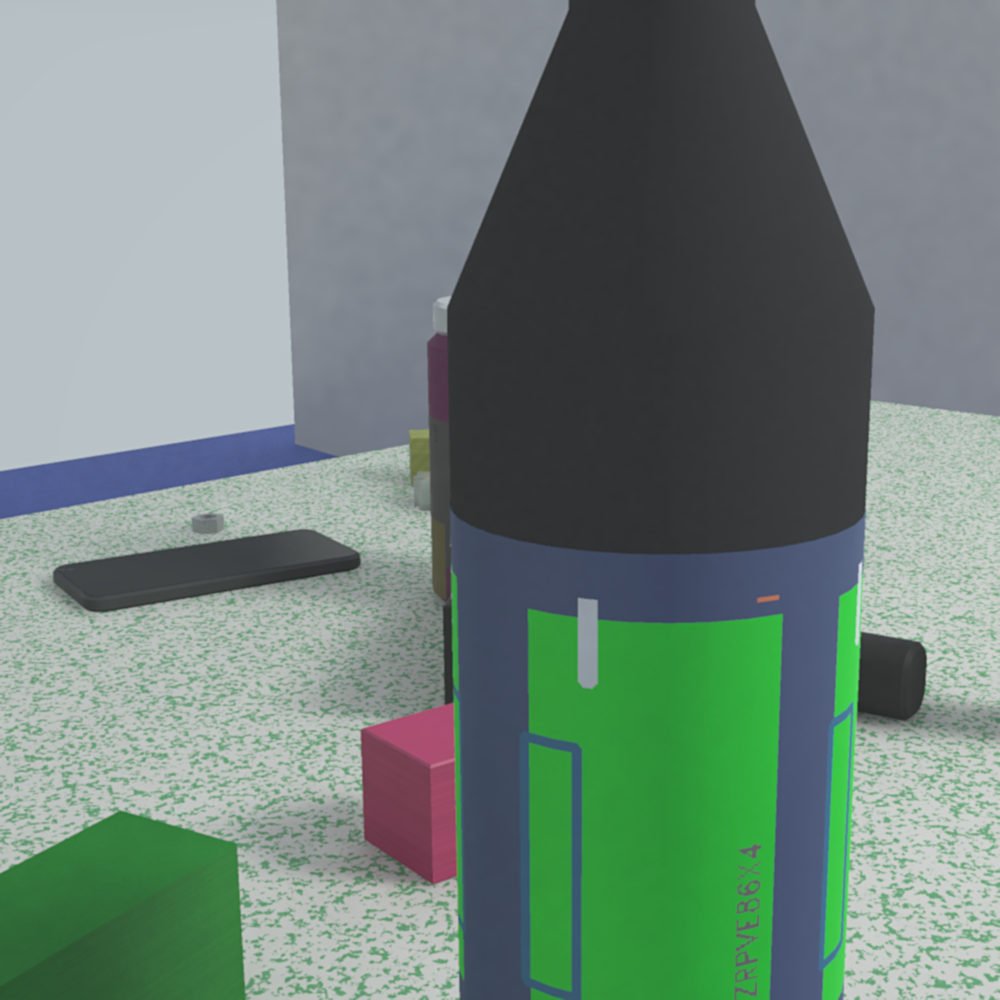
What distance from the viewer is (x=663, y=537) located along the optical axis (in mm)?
237

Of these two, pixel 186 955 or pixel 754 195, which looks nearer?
pixel 754 195

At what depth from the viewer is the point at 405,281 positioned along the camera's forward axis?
5028mm

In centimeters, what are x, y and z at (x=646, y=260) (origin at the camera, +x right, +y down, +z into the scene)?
(2.3, -3.8, 23.1)

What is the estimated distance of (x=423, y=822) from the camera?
441 mm

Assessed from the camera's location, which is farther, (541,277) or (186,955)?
(186,955)

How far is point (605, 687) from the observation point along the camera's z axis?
24.4cm

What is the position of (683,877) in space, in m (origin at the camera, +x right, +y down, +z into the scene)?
(0.031, 0.064, 0.250)

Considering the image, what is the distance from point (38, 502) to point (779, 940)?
487.6cm

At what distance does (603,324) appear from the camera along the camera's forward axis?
0.231 meters

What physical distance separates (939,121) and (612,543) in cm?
325.6

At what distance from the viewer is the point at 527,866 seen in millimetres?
259

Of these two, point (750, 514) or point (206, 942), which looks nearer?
point (750, 514)

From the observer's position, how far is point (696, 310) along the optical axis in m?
0.230

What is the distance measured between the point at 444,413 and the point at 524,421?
0.446 meters

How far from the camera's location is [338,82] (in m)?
5.186

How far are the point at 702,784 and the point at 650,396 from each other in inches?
2.60

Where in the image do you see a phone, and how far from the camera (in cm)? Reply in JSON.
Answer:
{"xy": [203, 569], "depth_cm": 75.6}
